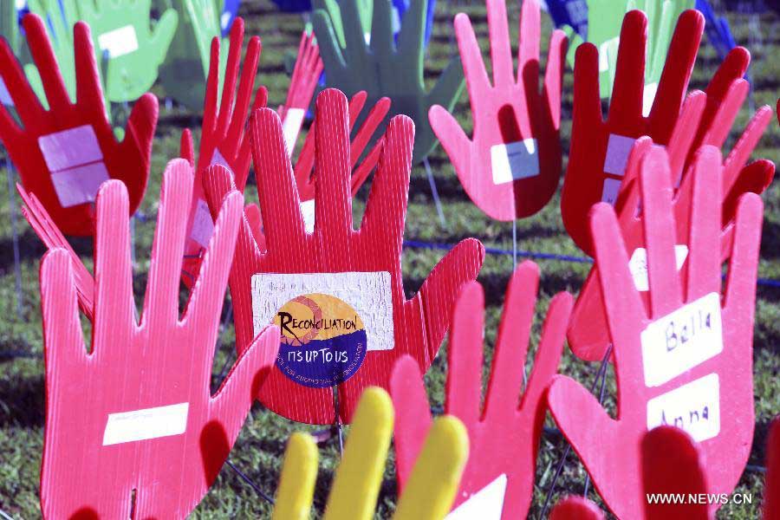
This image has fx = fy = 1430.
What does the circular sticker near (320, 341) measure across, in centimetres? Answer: 8.2 centimetres
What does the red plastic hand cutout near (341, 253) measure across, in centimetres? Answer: 25.5 centimetres
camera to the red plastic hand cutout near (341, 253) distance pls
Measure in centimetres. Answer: 122.4 centimetres
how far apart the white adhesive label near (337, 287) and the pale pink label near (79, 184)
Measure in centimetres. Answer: 54.0 centimetres
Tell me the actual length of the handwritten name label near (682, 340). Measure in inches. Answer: 3.0 inches
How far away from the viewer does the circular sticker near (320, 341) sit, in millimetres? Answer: 1210 millimetres
